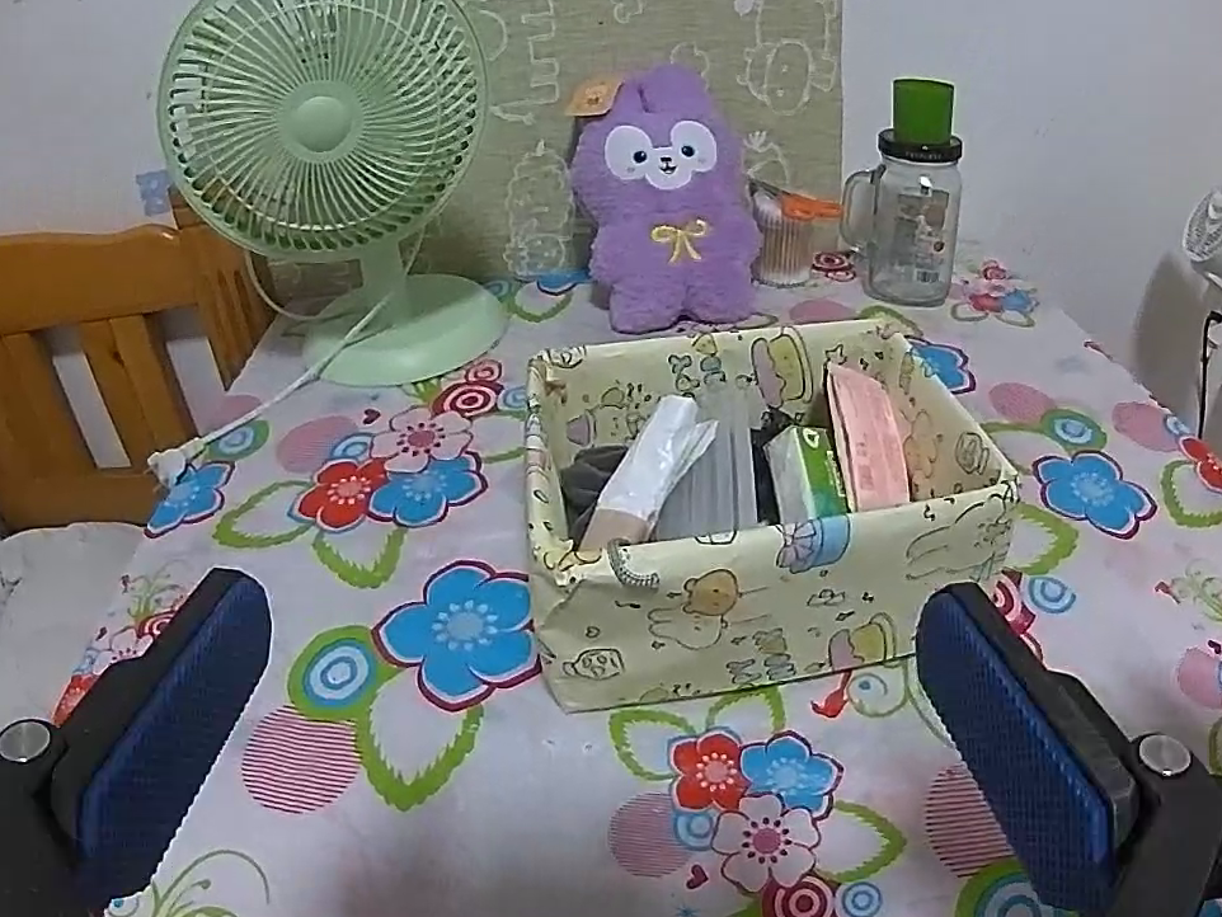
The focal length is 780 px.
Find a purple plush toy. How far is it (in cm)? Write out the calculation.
Pixel: (659, 161)
Edges: (592, 217), (743, 184)
Span in pixels = sqrt((743 - 592)^2 + (217 - 184)^2) = 155 px
Real span: about 12.8 cm
Distance = focal length * real span / span in pixels = 780 * 12.8 / 155 = 64.4 cm
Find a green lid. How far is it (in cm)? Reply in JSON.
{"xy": [921, 104], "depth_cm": 56.3}
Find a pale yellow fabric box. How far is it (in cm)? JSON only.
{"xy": [772, 603], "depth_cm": 28.0}
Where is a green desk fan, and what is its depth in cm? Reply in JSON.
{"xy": [322, 87], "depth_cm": 43.4}
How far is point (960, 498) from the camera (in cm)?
27.4
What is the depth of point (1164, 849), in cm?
4.8
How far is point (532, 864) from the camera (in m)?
0.252
